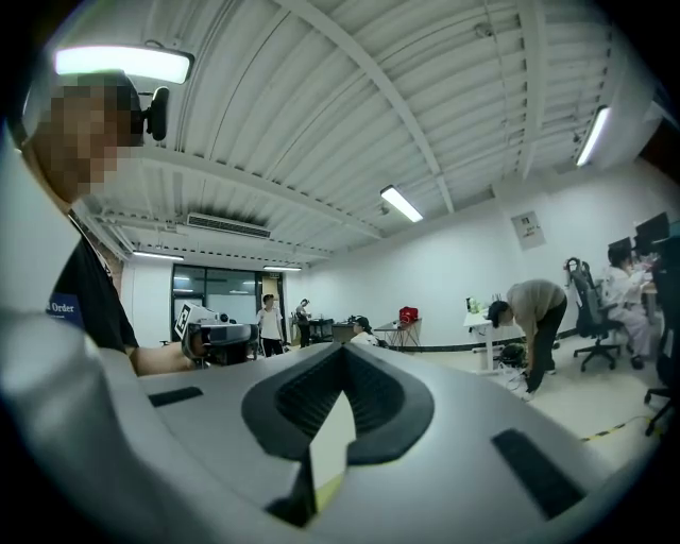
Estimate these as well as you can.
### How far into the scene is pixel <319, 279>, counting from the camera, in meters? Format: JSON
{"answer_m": 5.71}

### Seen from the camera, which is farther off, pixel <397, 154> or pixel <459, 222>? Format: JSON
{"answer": "pixel <459, 222>"}

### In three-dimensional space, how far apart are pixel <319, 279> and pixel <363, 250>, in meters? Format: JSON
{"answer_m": 2.17}

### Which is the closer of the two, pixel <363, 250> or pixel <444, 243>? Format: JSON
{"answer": "pixel <444, 243>"}

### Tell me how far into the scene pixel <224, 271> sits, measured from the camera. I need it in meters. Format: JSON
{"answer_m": 4.40}

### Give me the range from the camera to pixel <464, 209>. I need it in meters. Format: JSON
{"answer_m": 2.58}

